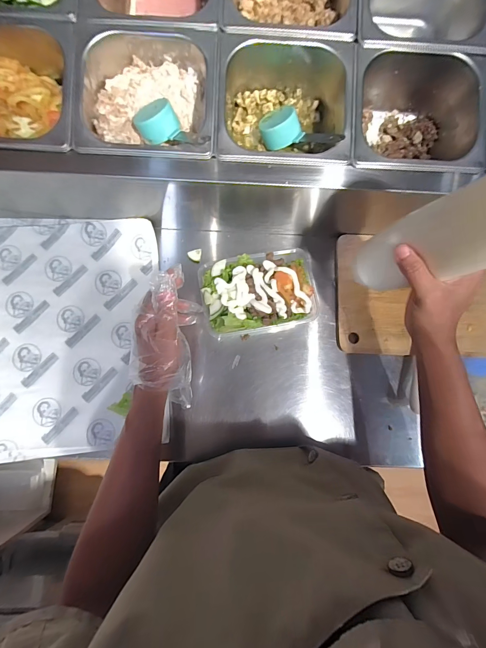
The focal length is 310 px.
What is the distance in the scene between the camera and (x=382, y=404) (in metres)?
0.51

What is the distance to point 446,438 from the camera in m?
0.34

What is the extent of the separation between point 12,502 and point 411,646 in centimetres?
123.6

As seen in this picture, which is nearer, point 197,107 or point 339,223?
point 197,107

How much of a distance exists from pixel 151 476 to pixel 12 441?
0.26 metres

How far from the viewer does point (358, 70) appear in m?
0.40

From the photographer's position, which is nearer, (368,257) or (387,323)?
(368,257)

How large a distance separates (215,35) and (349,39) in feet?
0.56

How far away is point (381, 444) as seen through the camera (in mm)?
496

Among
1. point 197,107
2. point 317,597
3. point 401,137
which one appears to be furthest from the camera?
point 401,137

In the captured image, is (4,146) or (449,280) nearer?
(449,280)

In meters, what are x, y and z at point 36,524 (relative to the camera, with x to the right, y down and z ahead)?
(-0.706, 0.686, 1.076)

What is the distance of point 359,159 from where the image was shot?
401 mm

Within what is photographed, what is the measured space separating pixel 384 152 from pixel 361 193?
0.07 meters

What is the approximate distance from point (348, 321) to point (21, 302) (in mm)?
527

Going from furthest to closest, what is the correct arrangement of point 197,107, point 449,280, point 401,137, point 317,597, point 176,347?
point 401,137 → point 197,107 → point 176,347 → point 449,280 → point 317,597

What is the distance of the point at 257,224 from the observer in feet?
1.75

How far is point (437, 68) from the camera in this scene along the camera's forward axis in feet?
1.44

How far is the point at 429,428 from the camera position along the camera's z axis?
35.9 cm

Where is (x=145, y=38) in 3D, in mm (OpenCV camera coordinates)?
(-124, -364, 402)

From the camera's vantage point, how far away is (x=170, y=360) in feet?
1.22

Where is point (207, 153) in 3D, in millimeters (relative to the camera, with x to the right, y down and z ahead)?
(-45, -217, 399)

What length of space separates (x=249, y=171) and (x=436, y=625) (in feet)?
1.46
